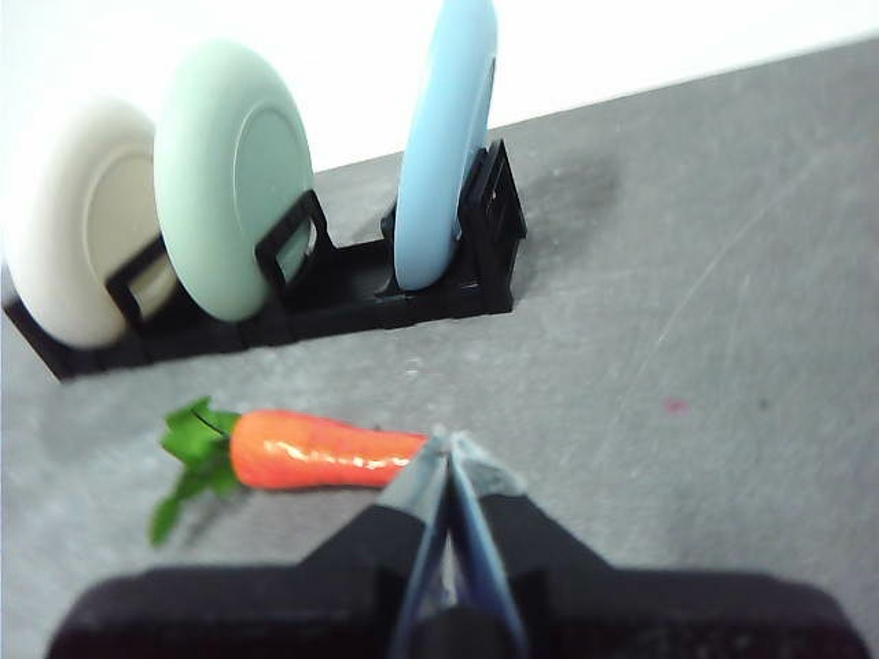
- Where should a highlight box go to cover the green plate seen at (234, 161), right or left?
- Left.
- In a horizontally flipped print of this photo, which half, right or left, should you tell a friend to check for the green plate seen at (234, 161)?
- Right.
